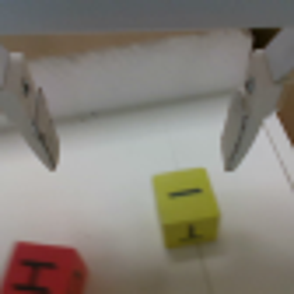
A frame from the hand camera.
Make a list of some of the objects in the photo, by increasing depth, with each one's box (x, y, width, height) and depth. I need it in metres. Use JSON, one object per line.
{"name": "red cube", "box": [0, 242, 88, 52], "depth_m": 0.201}
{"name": "yellow cube", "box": [154, 168, 66, 80], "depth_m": 0.215}
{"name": "white towel roll", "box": [32, 28, 220, 91], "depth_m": 0.280}

